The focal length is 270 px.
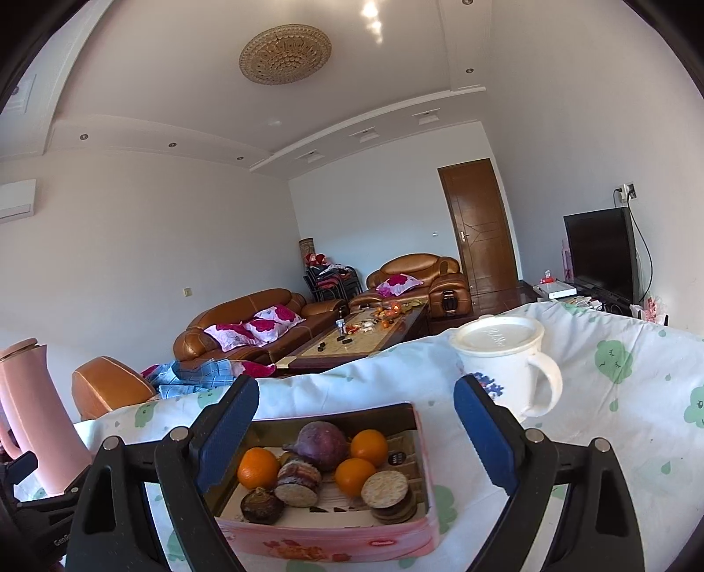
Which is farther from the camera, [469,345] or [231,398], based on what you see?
[469,345]

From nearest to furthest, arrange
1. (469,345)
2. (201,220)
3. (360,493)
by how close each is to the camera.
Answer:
(360,493), (469,345), (201,220)

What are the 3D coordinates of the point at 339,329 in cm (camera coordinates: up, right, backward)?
(-18.7, -10.8, -194.0)

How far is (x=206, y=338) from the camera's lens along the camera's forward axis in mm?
2258

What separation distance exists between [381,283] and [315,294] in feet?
3.61

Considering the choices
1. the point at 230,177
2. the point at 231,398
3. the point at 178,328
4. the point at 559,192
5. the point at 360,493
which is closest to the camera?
the point at 231,398

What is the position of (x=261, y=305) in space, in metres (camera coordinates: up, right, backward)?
(-0.023, -1.147, -3.194)

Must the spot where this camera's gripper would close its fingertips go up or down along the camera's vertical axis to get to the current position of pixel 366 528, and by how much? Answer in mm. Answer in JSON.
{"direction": "down", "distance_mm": 94}

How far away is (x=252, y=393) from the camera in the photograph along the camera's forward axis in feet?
0.34

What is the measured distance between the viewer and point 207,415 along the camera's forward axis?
0.08m

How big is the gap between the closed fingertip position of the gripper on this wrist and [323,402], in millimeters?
211

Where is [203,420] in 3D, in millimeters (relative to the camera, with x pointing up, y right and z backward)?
(-40, -52, -76)

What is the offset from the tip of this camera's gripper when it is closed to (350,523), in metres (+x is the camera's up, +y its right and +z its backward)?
(-0.138, -0.004, -0.033)

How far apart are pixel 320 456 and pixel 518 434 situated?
19.5cm

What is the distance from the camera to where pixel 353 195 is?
4.31 meters

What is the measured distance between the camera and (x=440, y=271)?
3599mm

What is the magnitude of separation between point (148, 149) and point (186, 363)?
7.976 feet

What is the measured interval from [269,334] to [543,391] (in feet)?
8.44

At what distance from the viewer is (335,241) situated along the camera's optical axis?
4.55m

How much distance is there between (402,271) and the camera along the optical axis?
3.86 meters

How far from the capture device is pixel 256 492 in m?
0.18

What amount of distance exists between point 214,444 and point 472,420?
0.10m

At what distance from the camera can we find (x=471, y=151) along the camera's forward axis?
3538 mm

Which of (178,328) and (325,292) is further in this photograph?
(325,292)

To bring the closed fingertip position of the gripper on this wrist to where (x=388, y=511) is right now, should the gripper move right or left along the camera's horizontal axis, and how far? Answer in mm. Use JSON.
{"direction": "right", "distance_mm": 22}

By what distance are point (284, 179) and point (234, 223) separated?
174.8 centimetres

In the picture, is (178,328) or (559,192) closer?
(559,192)
